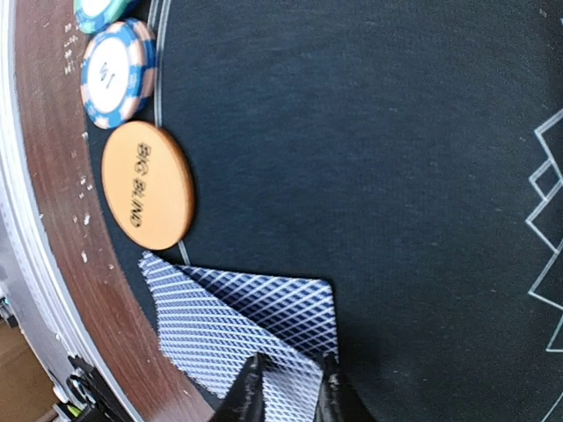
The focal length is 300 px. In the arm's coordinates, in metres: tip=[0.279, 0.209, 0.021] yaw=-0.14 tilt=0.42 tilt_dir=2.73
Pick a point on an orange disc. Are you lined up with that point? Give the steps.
Orange disc: pixel (147, 182)
Going straight down, the gripper lands at: (290, 368)
Error right in the image ≈ -0.055 m
Error up in the image ≈ 0.061 m
Image right, in the arm's axes = (cos(yaw), sin(yaw)) = (cos(-0.14), sin(-0.14)) = (0.990, -0.140)
Image up, in the arm's axes = (-sin(yaw), cos(yaw)) = (0.140, 0.990)
Move = error right * image right + error up * image up = -0.055 * (0.990, -0.140) + 0.061 * (0.140, 0.990) = (-0.046, 0.068) m
Goal = tip + move = (0.279, 0.209) + (-0.046, 0.068) = (0.233, 0.277) m
Distance to move = sqrt((-0.046)^2 + 0.068^2) = 0.082 m
Lined up (within 0.02 m)? 0.082 >= 0.02, so no
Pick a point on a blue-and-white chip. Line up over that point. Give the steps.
Blue-and-white chip: pixel (114, 65)
Going straight down, the gripper lands at: (290, 368)
Error right in the image ≈ -0.065 m
Error up in the image ≈ 0.104 m
Image right, in the arm's axes = (cos(yaw), sin(yaw)) = (cos(-0.14), sin(-0.14)) = (0.990, -0.140)
Image up, in the arm's axes = (-sin(yaw), cos(yaw)) = (0.140, 0.990)
Move = error right * image right + error up * image up = -0.065 * (0.990, -0.140) + 0.104 * (0.140, 0.990) = (-0.050, 0.112) m
Goal = tip + move = (0.279, 0.209) + (-0.050, 0.112) = (0.229, 0.321) m
Distance to move = sqrt((-0.050)^2 + 0.112^2) = 0.123 m
Lined up already (within 0.02 m)? 0.123 >= 0.02, so no
